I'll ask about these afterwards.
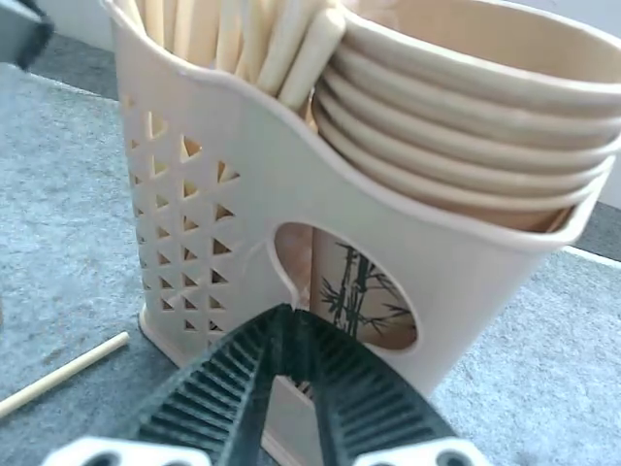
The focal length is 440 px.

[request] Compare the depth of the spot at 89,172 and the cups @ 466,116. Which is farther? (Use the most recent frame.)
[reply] spot at 89,172
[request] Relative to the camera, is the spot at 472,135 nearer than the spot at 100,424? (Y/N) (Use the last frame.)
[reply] Y
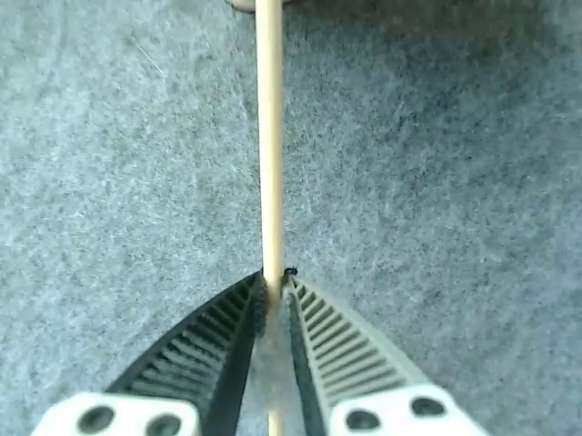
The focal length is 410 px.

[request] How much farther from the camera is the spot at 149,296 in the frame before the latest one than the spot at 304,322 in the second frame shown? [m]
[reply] 0.099
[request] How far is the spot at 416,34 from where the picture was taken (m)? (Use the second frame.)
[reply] 0.160
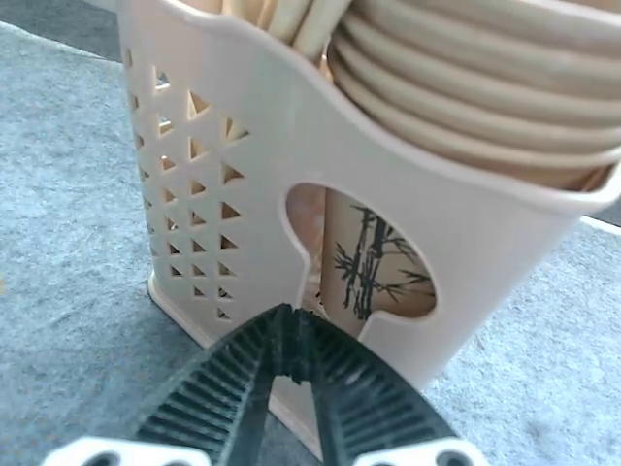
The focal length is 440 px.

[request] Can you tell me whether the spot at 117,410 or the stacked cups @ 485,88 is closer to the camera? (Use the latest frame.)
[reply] stacked cups @ 485,88
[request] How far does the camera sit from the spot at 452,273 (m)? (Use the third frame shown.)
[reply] 0.095
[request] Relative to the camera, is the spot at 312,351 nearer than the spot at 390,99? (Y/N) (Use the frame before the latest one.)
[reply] Y
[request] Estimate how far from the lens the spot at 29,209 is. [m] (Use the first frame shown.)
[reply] 0.271
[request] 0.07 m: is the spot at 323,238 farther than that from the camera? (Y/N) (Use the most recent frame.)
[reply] Y
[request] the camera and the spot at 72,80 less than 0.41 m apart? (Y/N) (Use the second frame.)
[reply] Y
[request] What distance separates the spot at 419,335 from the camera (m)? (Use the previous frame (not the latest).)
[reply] 0.161
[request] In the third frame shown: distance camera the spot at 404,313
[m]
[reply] 0.119
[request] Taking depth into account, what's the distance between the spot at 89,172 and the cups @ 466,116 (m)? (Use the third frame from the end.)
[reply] 0.301
